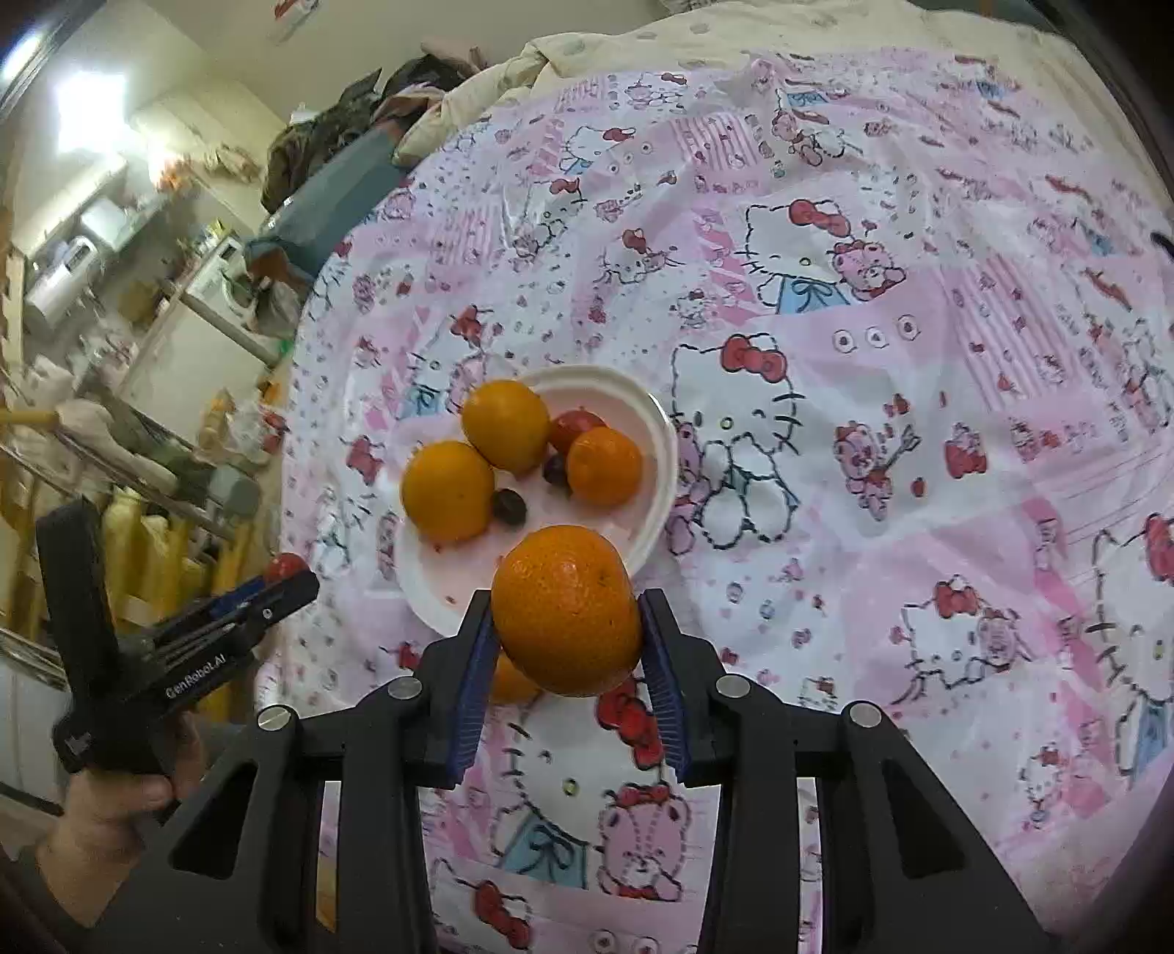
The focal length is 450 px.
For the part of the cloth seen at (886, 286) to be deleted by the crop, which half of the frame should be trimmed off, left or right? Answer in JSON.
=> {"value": "right"}
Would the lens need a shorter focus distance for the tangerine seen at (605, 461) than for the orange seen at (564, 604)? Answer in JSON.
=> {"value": "no"}
